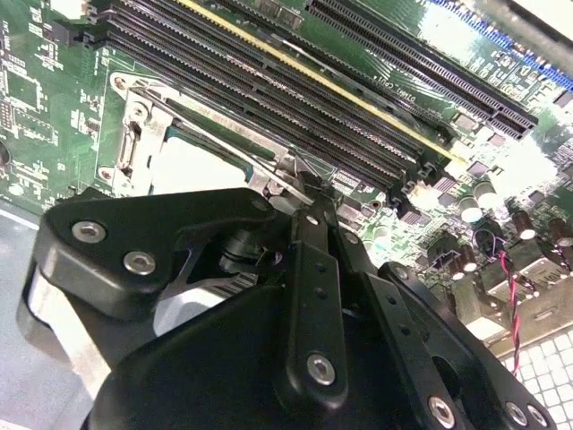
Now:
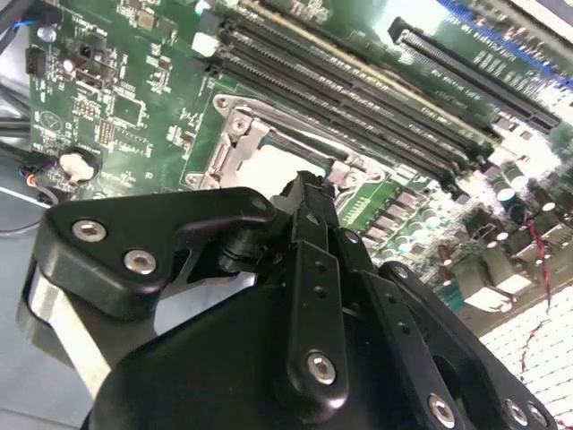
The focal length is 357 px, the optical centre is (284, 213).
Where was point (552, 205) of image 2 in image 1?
[533, 233]
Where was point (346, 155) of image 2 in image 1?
[272, 154]
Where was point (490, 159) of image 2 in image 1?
[446, 168]
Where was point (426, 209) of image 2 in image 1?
[378, 226]
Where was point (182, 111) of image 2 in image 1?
[80, 93]
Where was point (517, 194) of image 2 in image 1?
[488, 216]
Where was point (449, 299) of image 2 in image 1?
hidden
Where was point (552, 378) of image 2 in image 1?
out of view
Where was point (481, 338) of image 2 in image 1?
hidden
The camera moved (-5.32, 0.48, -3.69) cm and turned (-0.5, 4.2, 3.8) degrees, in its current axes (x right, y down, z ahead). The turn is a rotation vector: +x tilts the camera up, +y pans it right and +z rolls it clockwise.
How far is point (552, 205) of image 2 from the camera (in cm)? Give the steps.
Match in image 1: (533, 233)
Lens distortion: small
Corrected for the turn = (533, 233) rotated by (0.5, -4.2, -3.8) degrees = (497, 214)
Disparity in x = 497 - 552 = -55 px
Pixels from centre = 497 - 284 = 213 px
Depth = (focal length × move right - pixels from centre × move ahead) / disparity = (357 × (-5.32) - 213 × (-3.69)) / (-55) = (-1899.24 - (-785.97)) / (-55) = -1113.27 / (-55) = 20.2 cm
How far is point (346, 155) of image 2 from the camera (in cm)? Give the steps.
Match in image 1: (272, 154)
Lens distortion: small
Corrected for the turn = (272, 154) rotated by (0.5, -4.2, -3.8) degrees = (242, 152)
Disparity in x = 242 - 346 = -104 px
Pixels from centre = 242 - 284 = -42 px
Depth = (focal length × move right - pixels from centre × move ahead) / disparity = (357 × (-5.32) - (-42) × (-3.69)) / (-104) = (-1899.24 - 154.98) / (-104) = -2054.22 / (-104) = 19.8 cm
